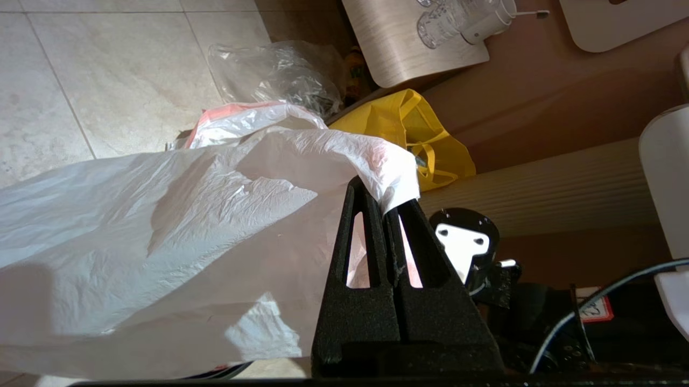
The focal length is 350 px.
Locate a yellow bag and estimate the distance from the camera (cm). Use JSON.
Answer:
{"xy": [414, 135], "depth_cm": 79.9}

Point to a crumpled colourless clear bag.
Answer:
(280, 72)

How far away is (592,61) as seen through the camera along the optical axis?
73.2cm

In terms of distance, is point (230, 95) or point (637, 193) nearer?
point (637, 193)

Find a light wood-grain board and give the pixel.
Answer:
(409, 49)

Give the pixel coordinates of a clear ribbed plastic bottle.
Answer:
(463, 19)

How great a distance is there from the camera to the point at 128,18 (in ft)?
2.599

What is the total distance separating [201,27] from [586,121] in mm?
963

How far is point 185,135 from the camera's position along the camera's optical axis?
2.705 ft

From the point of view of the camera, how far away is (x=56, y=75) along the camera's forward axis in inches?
27.17

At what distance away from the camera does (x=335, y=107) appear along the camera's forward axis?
3.086 feet

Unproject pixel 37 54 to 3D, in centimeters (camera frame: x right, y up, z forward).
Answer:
(-59.5, 27.9, 67.8)

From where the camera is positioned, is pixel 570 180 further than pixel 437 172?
No

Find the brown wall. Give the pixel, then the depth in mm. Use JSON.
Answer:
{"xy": [549, 102], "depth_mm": 823}

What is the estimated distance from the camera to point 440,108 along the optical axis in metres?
1.017

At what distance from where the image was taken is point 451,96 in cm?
98.4

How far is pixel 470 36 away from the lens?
790 millimetres

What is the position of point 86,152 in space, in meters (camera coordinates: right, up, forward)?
(-0.515, 0.091, 0.696)

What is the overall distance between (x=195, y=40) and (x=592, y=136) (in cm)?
98.1

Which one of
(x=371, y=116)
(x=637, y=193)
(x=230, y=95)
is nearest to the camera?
(x=637, y=193)

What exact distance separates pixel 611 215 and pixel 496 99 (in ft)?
1.436

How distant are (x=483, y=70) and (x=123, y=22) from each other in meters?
0.867
